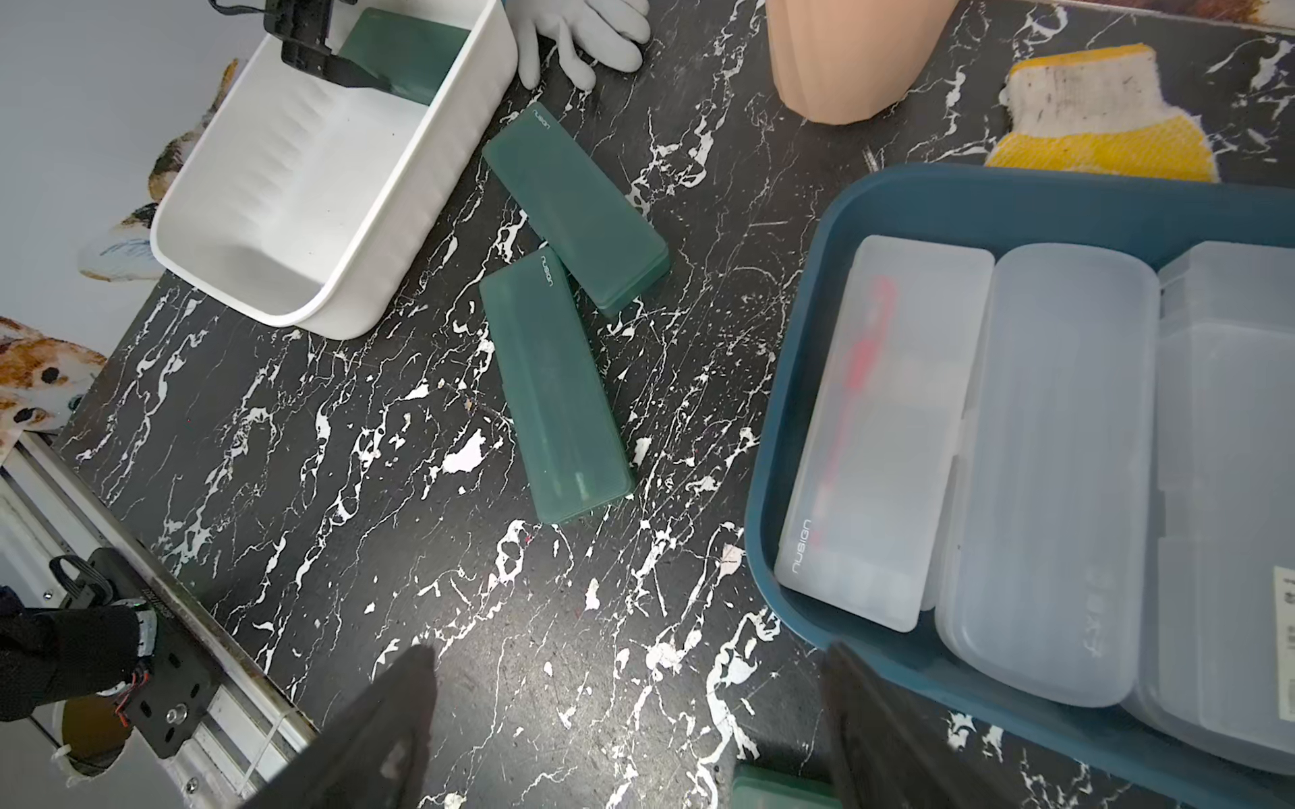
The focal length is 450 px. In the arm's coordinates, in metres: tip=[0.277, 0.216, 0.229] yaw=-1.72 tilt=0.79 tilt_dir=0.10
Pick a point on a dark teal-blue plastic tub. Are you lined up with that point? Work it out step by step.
Dark teal-blue plastic tub: pixel (995, 209)
Where the gripper would land if it went straight down: (711, 593)
Offset right in the picture ≈ 0.168 m
Offset up in the picture ≈ 0.194 m
Picture right, in the arm's axes = (cos(yaw), sin(yaw)) = (cos(-1.72), sin(-1.72)) = (-0.149, -0.989)
Picture up, in the arm's axes = (-sin(yaw), cos(yaw)) = (0.989, -0.149)
Move = offset right · picture right + offset up · picture up = 0.168 · (-0.149, -0.989) + 0.194 · (0.989, -0.149) = (0.167, -0.195) m
Goal = tip + move = (0.277, 0.216) + (0.167, -0.195) = (0.444, 0.021) m
Distance to move = √(0.167² + (-0.195)²) = 0.257 m
Lined up (within 0.02 m)? 0.257 ≥ 0.02, so no
